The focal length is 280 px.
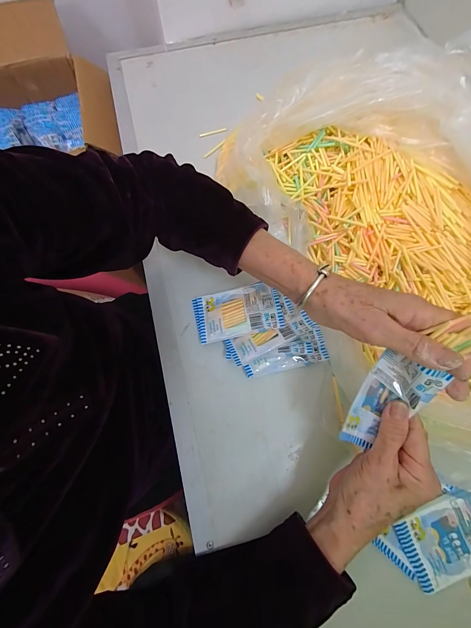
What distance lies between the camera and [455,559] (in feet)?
0.947

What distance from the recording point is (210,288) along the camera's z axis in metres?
0.395

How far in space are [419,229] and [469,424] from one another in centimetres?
24.2

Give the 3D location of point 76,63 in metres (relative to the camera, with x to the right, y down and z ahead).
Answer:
(-0.317, -0.500, 0.560)

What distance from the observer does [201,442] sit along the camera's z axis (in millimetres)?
332

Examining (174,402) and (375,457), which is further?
(174,402)

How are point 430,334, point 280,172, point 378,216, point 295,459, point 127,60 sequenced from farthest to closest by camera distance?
1. point 127,60
2. point 280,172
3. point 378,216
4. point 295,459
5. point 430,334

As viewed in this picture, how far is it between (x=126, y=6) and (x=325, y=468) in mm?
1025

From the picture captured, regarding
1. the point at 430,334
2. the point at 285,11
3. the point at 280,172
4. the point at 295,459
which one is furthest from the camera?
the point at 285,11

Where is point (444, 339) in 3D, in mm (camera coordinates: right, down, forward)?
(159, 20, 213)

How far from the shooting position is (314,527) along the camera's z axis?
0.814 feet

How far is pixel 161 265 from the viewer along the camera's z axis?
40.4 centimetres

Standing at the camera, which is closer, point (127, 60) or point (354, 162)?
point (354, 162)

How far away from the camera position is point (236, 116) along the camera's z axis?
55.7 centimetres

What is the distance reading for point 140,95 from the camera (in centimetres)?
53.0

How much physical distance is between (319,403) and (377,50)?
0.460m

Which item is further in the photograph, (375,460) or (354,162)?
(354,162)

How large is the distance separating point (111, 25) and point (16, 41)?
226 mm

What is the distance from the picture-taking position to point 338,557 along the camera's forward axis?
0.227 meters

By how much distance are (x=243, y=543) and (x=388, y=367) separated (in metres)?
0.238

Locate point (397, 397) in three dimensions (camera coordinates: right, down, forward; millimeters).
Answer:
(143, 74, 248)

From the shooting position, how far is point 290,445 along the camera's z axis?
328 mm

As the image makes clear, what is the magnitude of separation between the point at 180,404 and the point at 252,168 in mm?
304
